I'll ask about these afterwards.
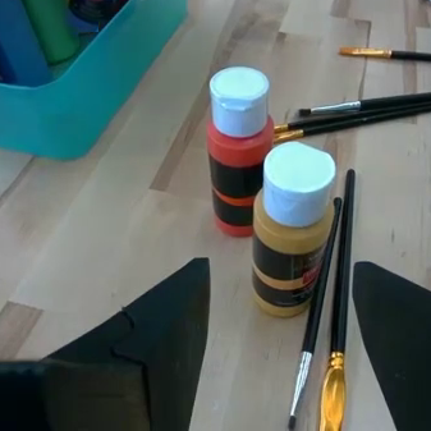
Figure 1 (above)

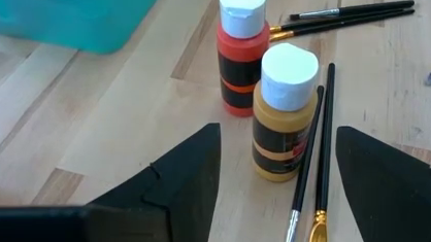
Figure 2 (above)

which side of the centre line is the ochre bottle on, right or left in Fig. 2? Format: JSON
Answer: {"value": "right"}
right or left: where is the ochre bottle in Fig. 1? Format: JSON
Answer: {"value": "right"}
